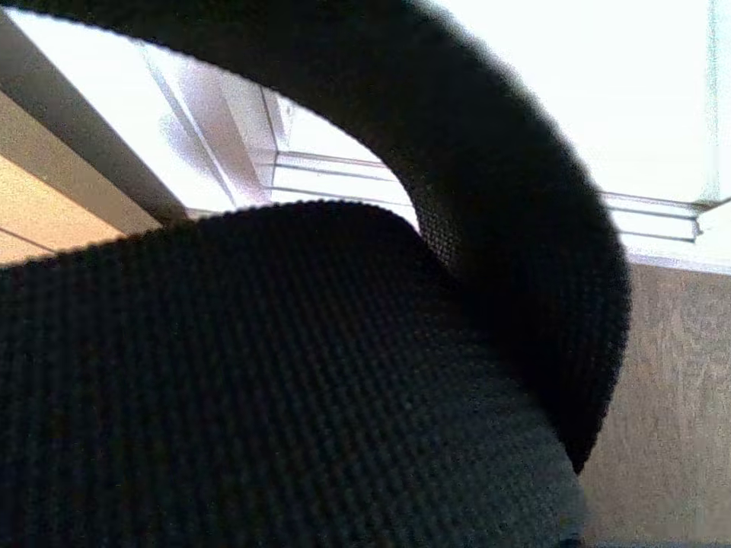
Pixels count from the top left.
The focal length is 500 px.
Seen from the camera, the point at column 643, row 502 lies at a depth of 83.5 cm.
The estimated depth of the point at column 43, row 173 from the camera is 37.5 cm.
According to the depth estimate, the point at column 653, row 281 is 92.8 cm from the camera.
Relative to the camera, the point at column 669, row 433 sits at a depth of 86.5 cm.
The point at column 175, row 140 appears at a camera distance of 52.3 cm.
